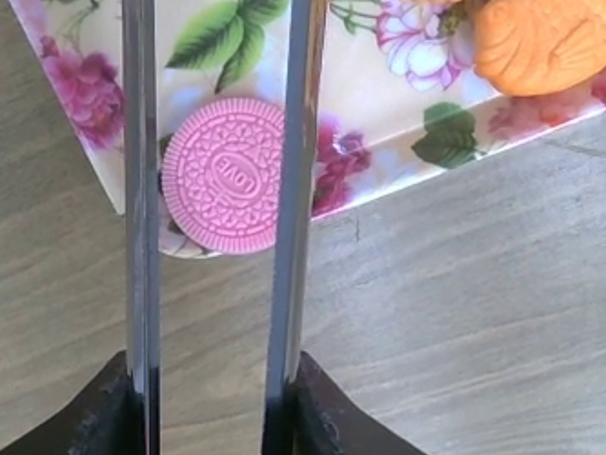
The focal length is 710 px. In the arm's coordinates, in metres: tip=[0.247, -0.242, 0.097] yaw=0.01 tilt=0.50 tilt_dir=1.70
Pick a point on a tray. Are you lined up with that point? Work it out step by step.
Tray: at (406, 110)
Where the gripper would land: (228, 264)
Error right in the image ~ 0.051 m
Error up in the image ~ 0.041 m
Image right, in the arm's axes = (cos(yaw), sin(yaw)) = (cos(0.01), sin(0.01)) = (1.000, 0.010)
Image up, in the arm's axes = (-sin(yaw), cos(yaw)) = (-0.010, 1.000)
Move = error right * image right + error up * image up = 0.051 * (1.000, 0.010) + 0.041 * (-0.010, 1.000) = (0.051, 0.042) m
New position = tip + move = (0.247, -0.242) + (0.051, 0.042) = (0.298, -0.200) m
Length of the move = sqrt(0.051**2 + 0.042**2) = 0.066 m
Lined up (within 0.02 m)? 0.066 >= 0.02, so no
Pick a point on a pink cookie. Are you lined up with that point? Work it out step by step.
Pink cookie: at (221, 164)
Where the gripper would land: (228, 264)
Error right in the image ~ -0.002 m
Error up in the image ~ 0.028 m
Image right, in the arm's axes = (cos(yaw), sin(yaw)) = (cos(0.01), sin(0.01)) = (1.000, 0.010)
Image up, in the arm's axes = (-sin(yaw), cos(yaw)) = (-0.010, 1.000)
Move = error right * image right + error up * image up = -0.002 * (1.000, 0.010) + 0.028 * (-0.010, 1.000) = (-0.002, 0.028) m
New position = tip + move = (0.247, -0.242) + (-0.002, 0.028) = (0.245, -0.214) m
Length of the move = sqrt((-0.002)**2 + 0.028**2) = 0.028 m
Lined up (within 0.02 m)? 0.028 >= 0.02, so no
